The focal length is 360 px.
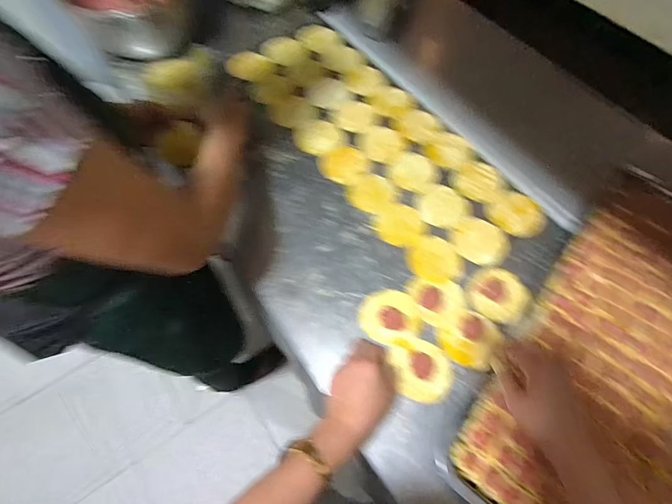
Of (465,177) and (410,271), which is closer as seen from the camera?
(410,271)

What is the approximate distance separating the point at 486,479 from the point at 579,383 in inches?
6.97

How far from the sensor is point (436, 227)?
1.998ft

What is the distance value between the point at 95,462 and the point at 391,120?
139.7cm

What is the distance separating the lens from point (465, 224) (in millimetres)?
602

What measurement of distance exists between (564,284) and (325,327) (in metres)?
0.358

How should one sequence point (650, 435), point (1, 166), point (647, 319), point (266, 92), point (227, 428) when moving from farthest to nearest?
point (227, 428), point (266, 92), point (647, 319), point (650, 435), point (1, 166)

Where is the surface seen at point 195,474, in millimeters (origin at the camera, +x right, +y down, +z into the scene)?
(-473, 752, 1214)

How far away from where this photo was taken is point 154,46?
2.546 ft

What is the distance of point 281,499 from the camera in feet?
1.048

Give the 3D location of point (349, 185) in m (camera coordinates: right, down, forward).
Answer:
(0.025, -0.118, 0.641)

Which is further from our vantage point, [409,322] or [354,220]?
[354,220]

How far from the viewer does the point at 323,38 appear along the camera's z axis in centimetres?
81.3

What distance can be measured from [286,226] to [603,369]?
0.498 m

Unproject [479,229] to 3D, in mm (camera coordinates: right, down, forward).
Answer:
(238, -37, 594)

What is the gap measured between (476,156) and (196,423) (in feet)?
3.994

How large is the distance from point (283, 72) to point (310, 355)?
597 millimetres

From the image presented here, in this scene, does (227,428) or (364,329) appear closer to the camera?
(364,329)

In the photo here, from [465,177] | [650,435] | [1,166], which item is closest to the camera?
[1,166]

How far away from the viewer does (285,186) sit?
63.7cm

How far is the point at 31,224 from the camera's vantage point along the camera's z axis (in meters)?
0.263

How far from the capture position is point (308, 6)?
866 millimetres

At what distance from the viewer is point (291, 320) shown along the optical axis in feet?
1.726
